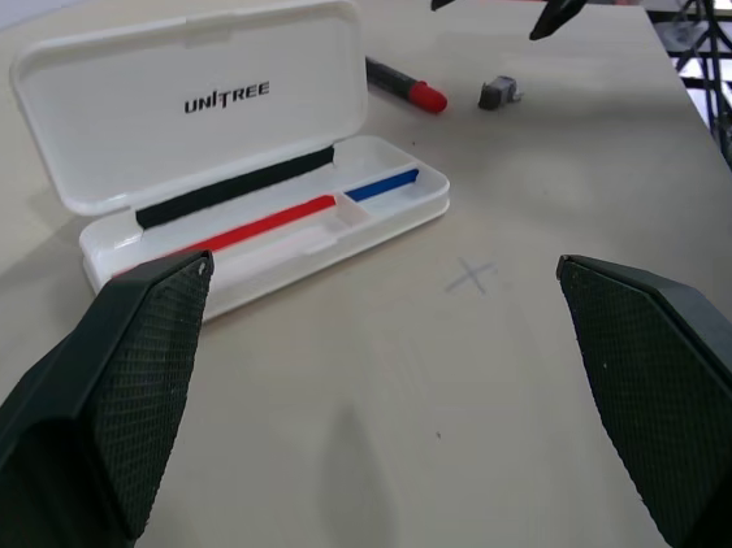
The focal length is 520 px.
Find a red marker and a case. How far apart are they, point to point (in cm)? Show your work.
Red marker: pixel (388, 79), depth ~ 43.3 cm
Case: pixel (232, 109), depth ~ 26.7 cm
Gap in the image plane ~ 11.4 cm
Depth gap = 43.3 - 26.7 = 16.6 cm
Straight-line distance = sqrt(gap in the image plane**2 + depth gap**2) = sqrt(11.4**2 + 16.6**2) = 20.1 cm
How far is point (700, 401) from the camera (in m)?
0.06
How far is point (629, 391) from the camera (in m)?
0.08
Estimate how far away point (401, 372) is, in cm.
20.4
